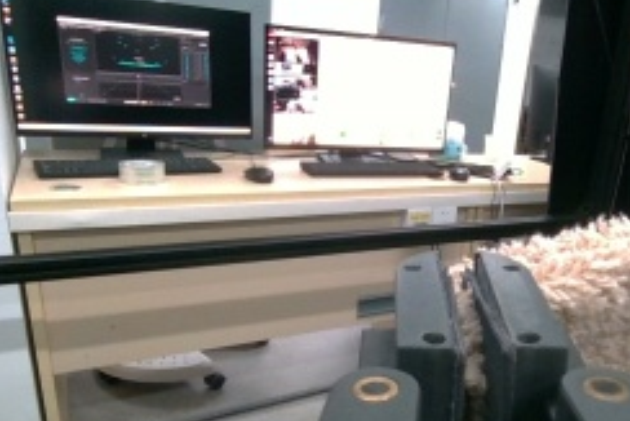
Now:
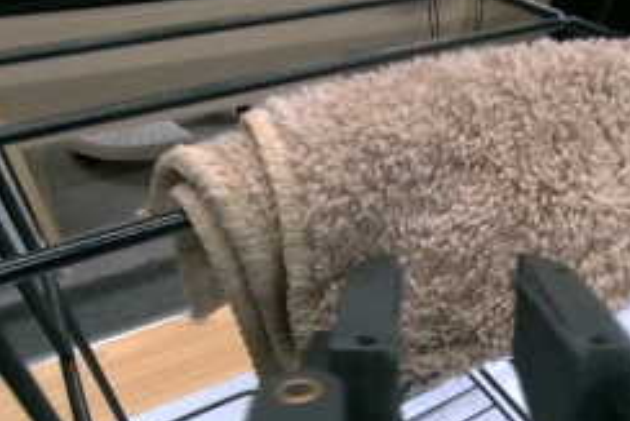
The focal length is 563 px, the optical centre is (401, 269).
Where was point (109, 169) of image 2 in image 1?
[129, 389]
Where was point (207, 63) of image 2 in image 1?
[235, 304]
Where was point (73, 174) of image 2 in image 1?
[93, 393]
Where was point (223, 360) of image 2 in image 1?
out of view
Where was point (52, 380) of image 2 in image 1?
out of view
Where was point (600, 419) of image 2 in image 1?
on the gripper
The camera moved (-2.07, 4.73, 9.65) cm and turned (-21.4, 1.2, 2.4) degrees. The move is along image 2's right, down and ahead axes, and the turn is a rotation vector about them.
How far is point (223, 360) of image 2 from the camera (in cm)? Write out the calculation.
Match in image 1: out of view, so can't triangulate
Depth by eye ≈ 43.5 cm
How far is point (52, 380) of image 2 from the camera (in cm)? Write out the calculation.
Match in image 1: out of view, so can't triangulate
Depth by eye ≈ 40.9 cm
